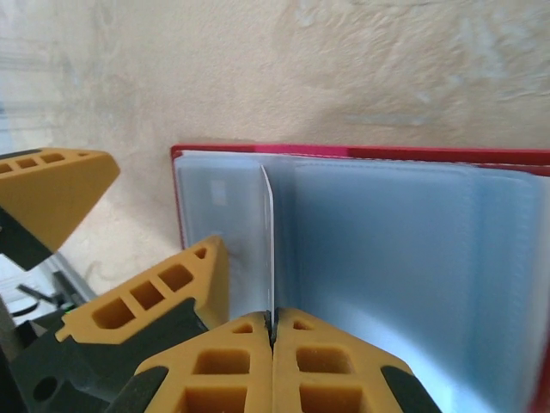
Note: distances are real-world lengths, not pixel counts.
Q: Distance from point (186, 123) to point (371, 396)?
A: 5.6 in
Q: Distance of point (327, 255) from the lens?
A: 4.4 in
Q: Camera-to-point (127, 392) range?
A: 2.2 in
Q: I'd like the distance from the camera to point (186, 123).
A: 6.5 in
